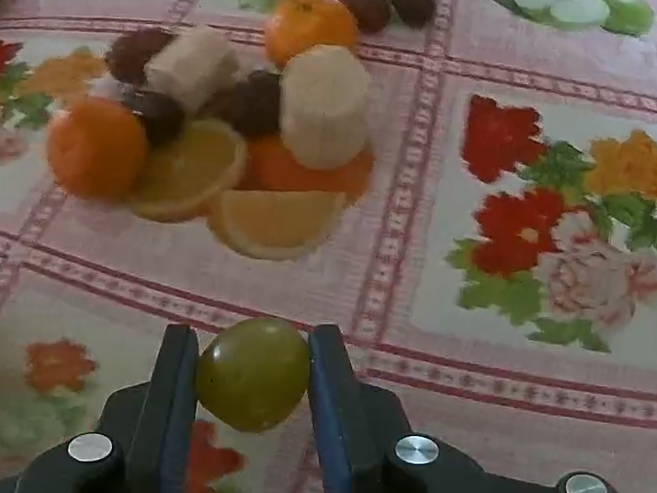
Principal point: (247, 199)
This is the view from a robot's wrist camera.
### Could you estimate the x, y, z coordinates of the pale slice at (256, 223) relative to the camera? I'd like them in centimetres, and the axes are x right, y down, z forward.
(0.3, 0.9, 18.1)

